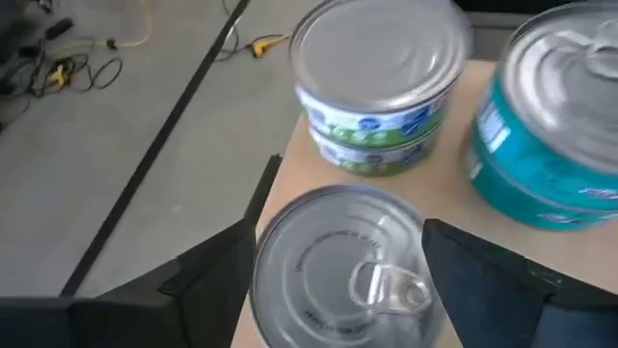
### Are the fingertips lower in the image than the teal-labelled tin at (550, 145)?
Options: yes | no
yes

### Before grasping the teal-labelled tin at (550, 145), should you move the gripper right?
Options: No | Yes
Yes

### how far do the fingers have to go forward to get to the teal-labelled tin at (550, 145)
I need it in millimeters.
13 millimeters

